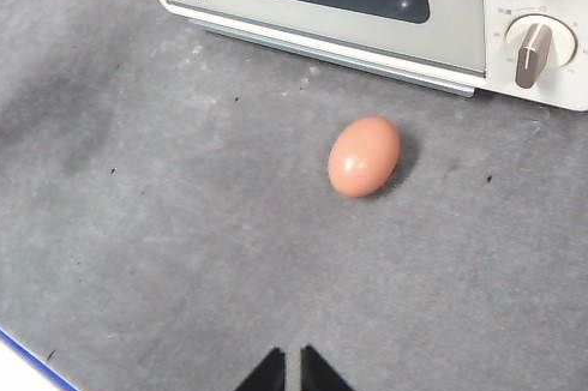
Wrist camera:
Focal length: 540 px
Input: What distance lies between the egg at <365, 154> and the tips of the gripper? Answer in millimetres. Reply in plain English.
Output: The gap is 244 millimeters.
